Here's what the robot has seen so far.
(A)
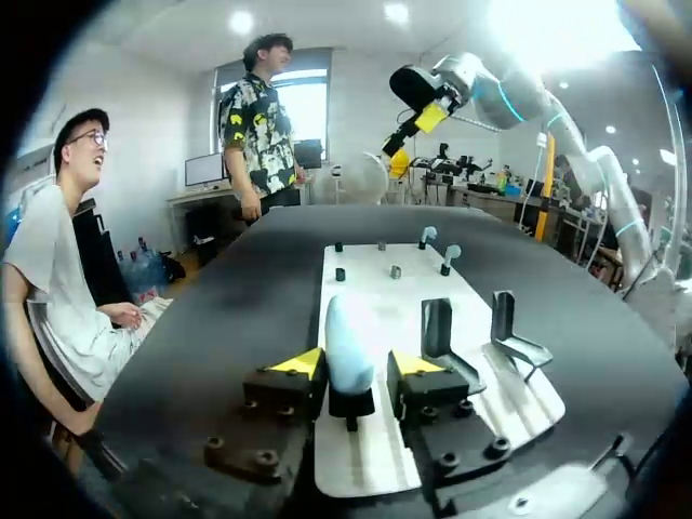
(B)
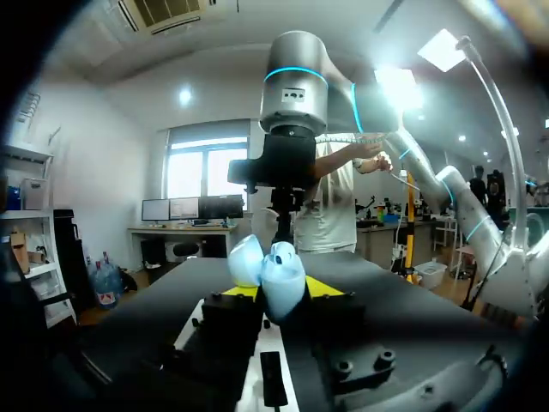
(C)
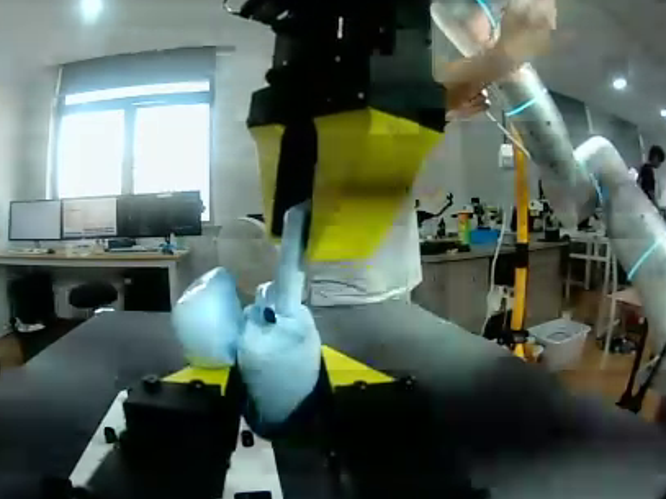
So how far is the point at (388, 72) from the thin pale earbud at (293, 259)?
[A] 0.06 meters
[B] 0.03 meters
[A]
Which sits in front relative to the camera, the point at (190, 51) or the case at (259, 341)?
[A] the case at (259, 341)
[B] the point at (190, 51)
[A]
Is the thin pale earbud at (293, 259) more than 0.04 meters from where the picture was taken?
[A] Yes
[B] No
[A]
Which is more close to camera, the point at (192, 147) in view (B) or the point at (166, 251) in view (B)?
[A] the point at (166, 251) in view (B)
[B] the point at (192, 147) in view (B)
[A]
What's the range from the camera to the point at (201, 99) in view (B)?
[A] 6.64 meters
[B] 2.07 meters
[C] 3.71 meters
[B]
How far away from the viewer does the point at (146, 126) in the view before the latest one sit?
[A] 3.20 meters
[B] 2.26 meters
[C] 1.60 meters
[B]
